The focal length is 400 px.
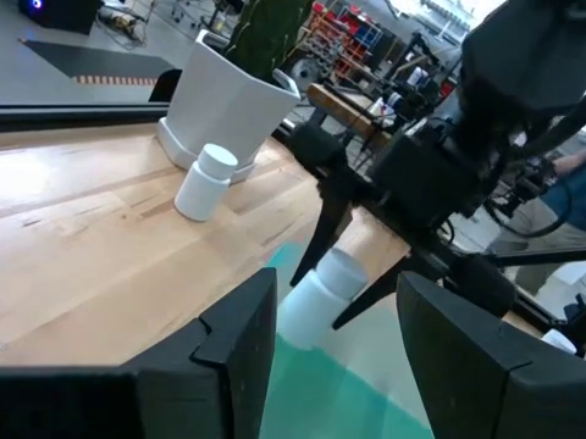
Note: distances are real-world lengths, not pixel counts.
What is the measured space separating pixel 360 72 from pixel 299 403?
183.22 inches

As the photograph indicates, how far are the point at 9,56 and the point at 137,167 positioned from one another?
2.822 metres

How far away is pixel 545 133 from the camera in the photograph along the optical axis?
0.681 ft

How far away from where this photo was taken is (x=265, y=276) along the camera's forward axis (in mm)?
100

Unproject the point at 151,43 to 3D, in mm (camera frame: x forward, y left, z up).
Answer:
(4126, 1453, 1822)

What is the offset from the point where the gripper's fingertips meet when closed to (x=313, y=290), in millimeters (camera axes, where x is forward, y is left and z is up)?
(179, -1, -32)

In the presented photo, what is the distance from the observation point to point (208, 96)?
17.38 inches

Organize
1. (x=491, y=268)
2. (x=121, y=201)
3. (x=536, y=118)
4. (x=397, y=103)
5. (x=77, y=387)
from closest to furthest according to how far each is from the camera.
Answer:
(x=77, y=387) < (x=536, y=118) < (x=491, y=268) < (x=121, y=201) < (x=397, y=103)

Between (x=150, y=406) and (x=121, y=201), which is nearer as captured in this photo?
(x=150, y=406)

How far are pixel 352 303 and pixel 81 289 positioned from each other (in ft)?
0.627

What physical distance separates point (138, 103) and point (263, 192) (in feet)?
0.664

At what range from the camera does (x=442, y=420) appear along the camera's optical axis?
0.078 meters

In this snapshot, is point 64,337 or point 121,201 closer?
point 64,337

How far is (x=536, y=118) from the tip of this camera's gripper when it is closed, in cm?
15.9

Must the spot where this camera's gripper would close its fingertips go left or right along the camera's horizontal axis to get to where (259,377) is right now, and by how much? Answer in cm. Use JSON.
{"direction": "left", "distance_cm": 2.1}

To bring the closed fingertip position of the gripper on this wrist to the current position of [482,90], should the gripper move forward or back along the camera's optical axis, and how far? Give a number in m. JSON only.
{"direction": "forward", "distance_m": 0.084}

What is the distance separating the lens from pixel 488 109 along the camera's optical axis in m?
0.199

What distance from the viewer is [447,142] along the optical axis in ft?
0.768

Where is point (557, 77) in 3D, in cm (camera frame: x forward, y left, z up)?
(19.3, -13.3, 7.2)

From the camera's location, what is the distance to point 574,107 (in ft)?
0.635

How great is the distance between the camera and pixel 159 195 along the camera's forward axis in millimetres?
416

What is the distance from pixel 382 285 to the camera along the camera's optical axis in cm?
27.7

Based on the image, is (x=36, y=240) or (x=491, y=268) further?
(x=36, y=240)

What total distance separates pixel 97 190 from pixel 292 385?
0.247 meters

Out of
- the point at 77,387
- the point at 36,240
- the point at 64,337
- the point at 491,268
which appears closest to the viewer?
the point at 77,387

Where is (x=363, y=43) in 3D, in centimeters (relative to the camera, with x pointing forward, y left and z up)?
(447.7, -80.3, 200.9)

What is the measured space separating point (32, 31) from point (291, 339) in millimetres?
3700
